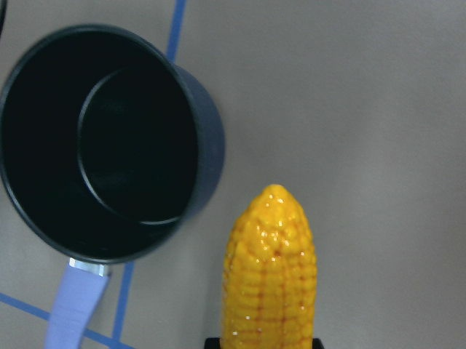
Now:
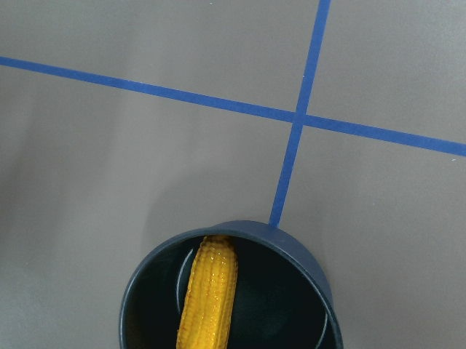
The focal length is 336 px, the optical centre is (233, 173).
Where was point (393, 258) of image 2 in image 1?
[285, 88]
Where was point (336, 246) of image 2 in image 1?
[230, 81]
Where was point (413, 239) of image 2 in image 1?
[303, 66]
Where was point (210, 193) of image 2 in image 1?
hidden
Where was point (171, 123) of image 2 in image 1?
out of view
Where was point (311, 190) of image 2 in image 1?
[206, 23]
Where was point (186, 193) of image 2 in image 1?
hidden
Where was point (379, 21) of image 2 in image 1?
out of view
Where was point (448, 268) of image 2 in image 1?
[336, 93]
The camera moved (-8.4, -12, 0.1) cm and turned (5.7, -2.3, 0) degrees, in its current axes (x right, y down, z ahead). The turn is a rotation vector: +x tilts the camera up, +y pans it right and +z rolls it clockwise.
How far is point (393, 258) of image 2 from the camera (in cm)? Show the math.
In image 1: (285, 88)
Lens distortion: small
Without the rotation = (285, 88) rotated by (-5.7, 2.3, 0) degrees = (298, 122)
Parallax in y = 122 - 258 = -136 px
Pixels from centre = 122 - 173 = -51 px
Depth = (focal length * move down - pixels from centre * move ahead) / parallax = (336 * (-12) - (-51) * 0.1) / (-136) = (-4032 - (-5.1)) / (-136) = -4026.9 / (-136) = 29.6 cm
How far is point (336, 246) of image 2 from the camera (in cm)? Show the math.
In image 1: (230, 81)
Lens distortion: small
Without the rotation = (230, 81) rotated by (-5.7, 2.3, 0) degrees = (243, 116)
Parallax in y = 116 - 246 = -130 px
Pixels from centre = 116 - 173 = -57 px
Depth = (focal length * move down - pixels from centre * move ahead) / parallax = (336 * (-12) - (-57) * 0.1) / (-130) = (-4032 - (-5.7)) / (-130) = -4026.3 / (-130) = 31.0 cm
